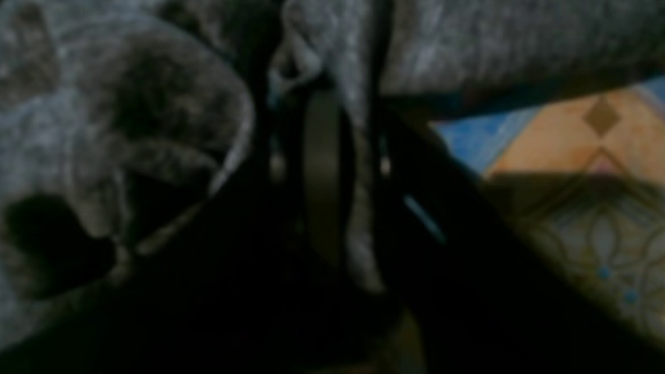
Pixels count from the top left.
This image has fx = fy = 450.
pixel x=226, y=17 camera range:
4.1 inches
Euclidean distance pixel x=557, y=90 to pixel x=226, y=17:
3.4 inches
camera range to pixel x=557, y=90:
4.5 inches
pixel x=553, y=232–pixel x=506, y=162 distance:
0.9 inches
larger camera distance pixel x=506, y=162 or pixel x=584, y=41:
pixel x=506, y=162
